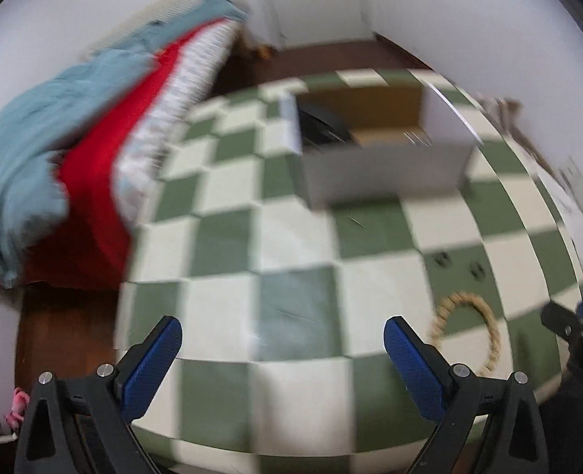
Q1. As seen in the photo, which lies farther from the camera: pixel (266, 331) or pixel (150, 178)? Tell me briefly.
A1. Pixel (150, 178) is the farther one.

Q2. Estimate depth: pixel (143, 86). Report lengths in m. Round it. Tell me briefly.
A2. Looks like 0.53 meters.

Q3. How far does the camera sit from pixel (162, 124)? Report lengths in m. Round it. Tell me briefly.
A3. Roughly 0.43 meters from the viewpoint.

